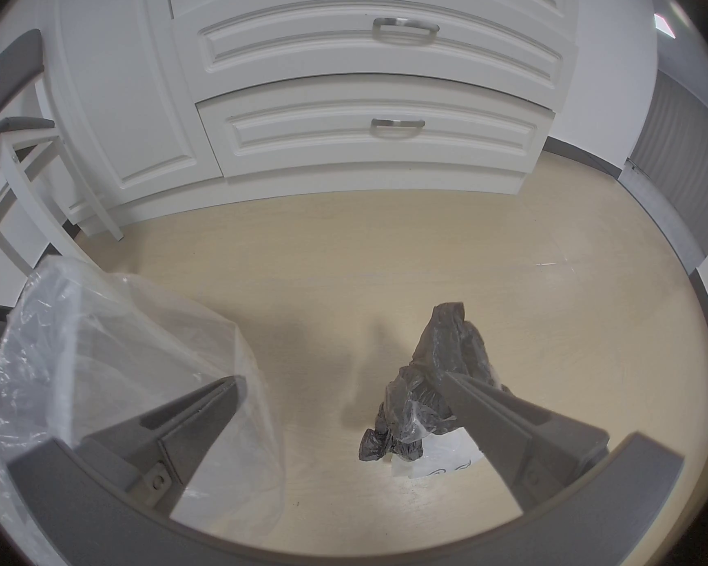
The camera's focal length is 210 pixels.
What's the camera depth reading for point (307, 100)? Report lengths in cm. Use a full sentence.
In this image, the depth of point (307, 100) is roughly 30.6 cm.

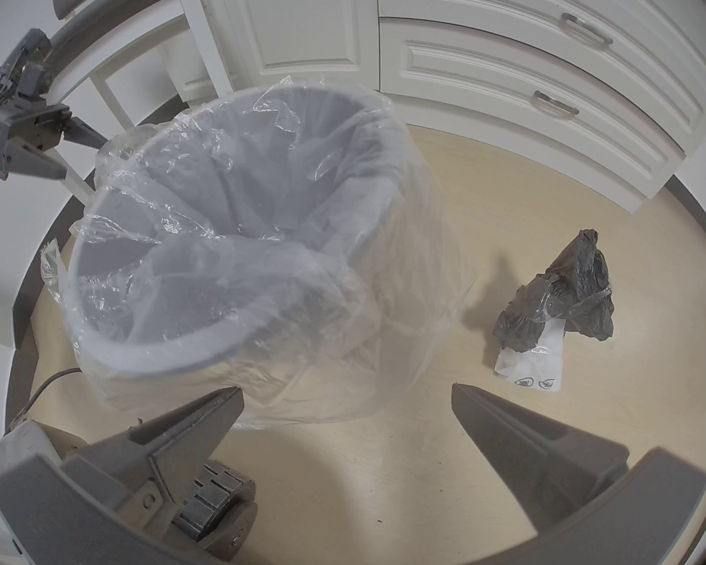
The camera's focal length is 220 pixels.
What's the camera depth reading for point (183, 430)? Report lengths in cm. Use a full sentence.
In this image, the depth of point (183, 430) is roughly 4.7 cm.

